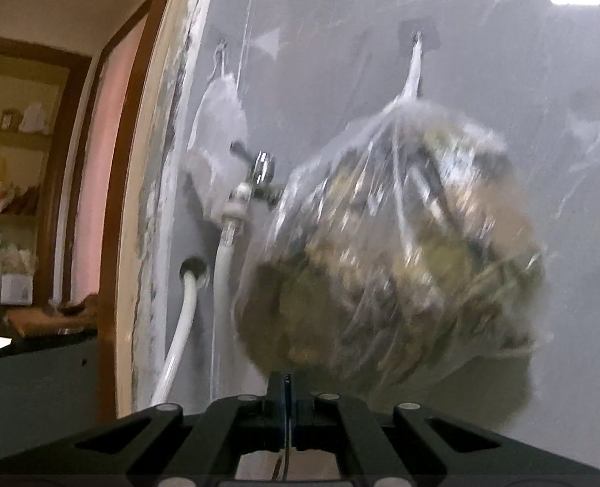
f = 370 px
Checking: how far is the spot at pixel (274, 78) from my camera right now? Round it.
54 centimetres
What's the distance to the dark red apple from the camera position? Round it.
Not in this picture
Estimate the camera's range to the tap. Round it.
44 centimetres
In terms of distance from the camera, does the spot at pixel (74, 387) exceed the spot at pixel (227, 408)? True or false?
True
